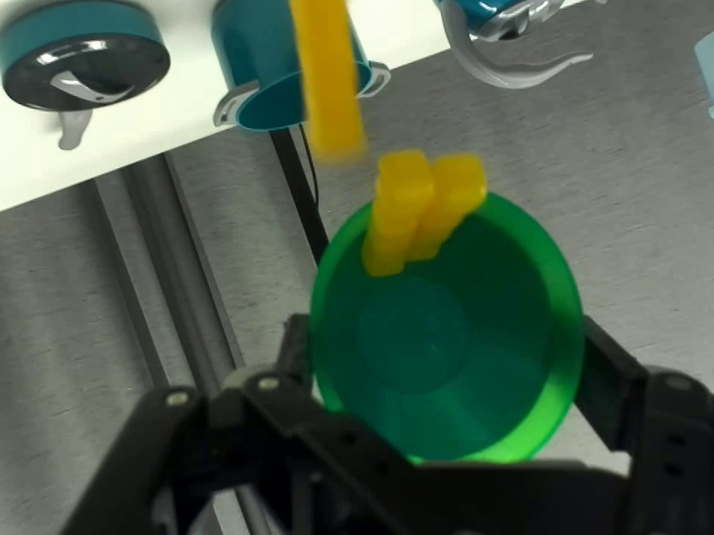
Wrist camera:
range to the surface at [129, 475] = 3.5 in
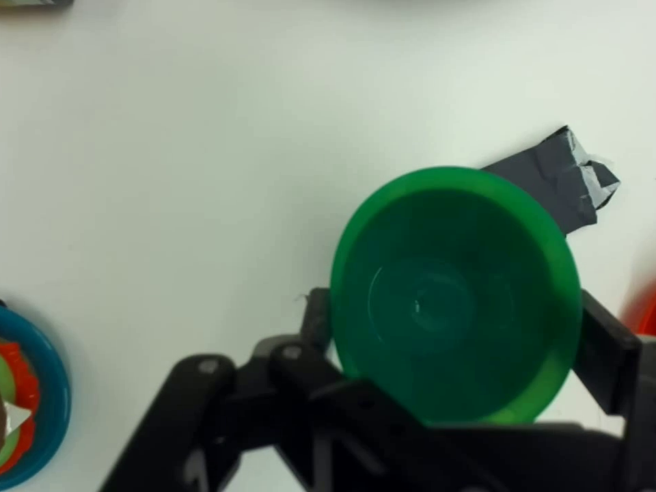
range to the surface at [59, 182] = 10.2 in
